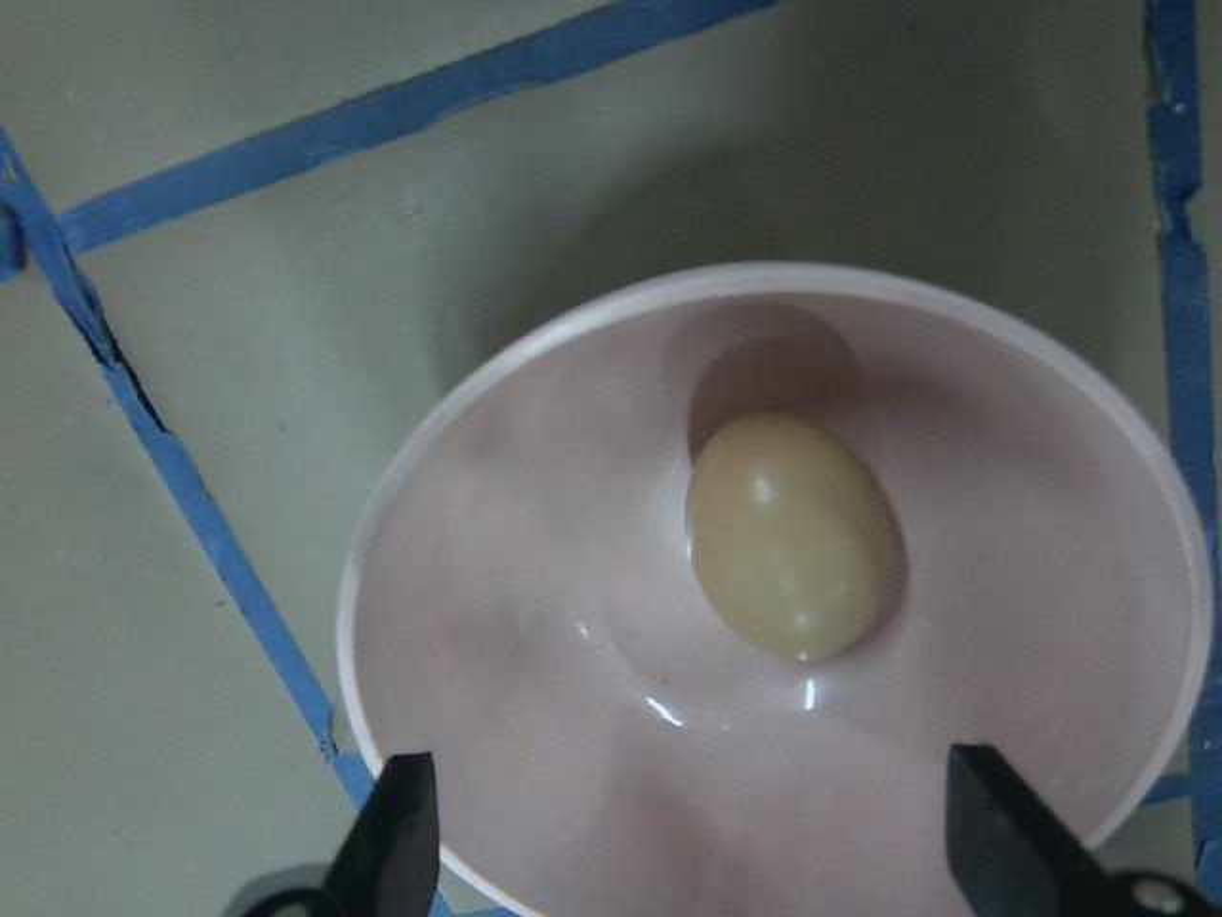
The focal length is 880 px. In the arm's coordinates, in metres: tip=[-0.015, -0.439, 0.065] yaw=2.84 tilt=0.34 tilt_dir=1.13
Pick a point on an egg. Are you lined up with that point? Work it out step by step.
Egg: pixel (791, 530)
Spot straight below the gripper: (678, 588)
Error right in the picture ≈ 0.022 m
Error up in the picture ≈ 0.030 m
Picture right, in the arm's axes = (cos(yaw), sin(yaw)) = (cos(2.84), sin(2.84)) = (-0.955, 0.297)
Picture up, in the arm's axes = (-sin(yaw), cos(yaw)) = (-0.297, -0.955)
Move = error right × picture right + error up × picture up = 0.022 × (-0.955, 0.297) + 0.030 × (-0.297, -0.955) = (-0.030, -0.022) m
New position = tip + move = (-0.015, -0.439) + (-0.030, -0.022) = (-0.045, -0.461) m
Length of the move = √((-0.030)² + (-0.022)²) = 0.037 m
Lined up (within 0.02 m)? 0.037 ≥ 0.02, so no
